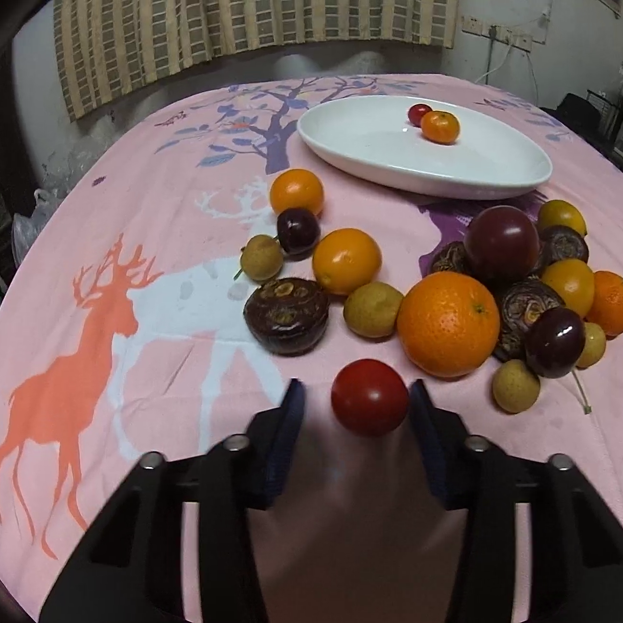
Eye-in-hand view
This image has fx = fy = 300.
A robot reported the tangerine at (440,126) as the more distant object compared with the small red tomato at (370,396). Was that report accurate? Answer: Yes
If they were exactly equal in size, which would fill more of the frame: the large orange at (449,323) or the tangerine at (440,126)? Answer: The large orange
